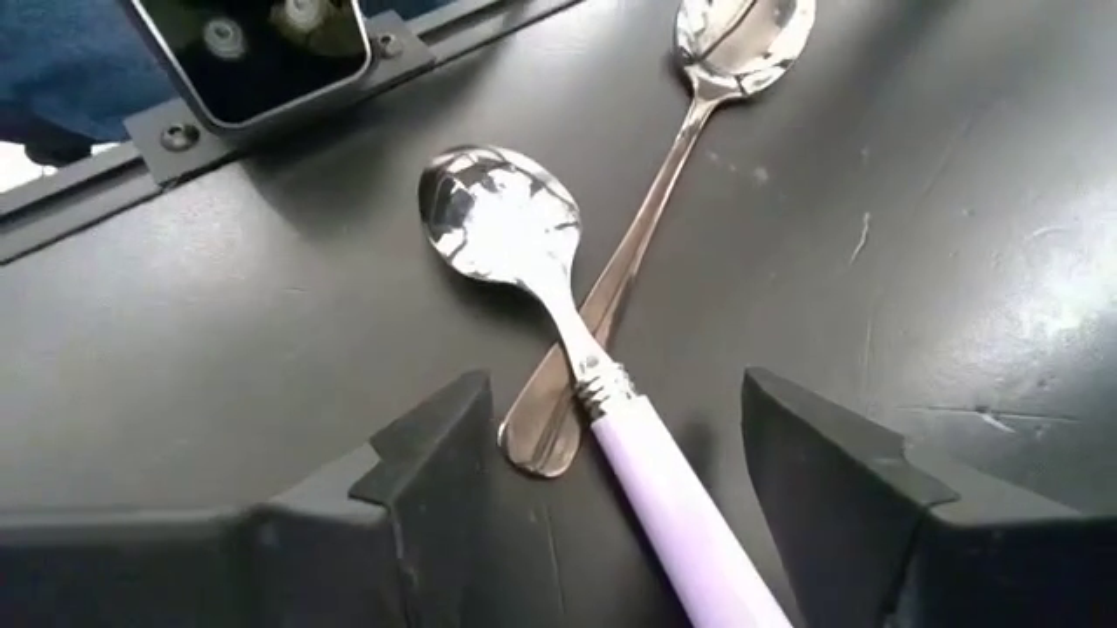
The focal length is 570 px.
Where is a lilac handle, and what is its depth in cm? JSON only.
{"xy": [723, 592], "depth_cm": 10.1}
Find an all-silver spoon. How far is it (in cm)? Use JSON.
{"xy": [739, 35], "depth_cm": 16.7}
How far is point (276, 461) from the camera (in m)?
0.118
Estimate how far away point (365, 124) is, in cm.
15.8
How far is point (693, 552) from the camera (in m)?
0.104
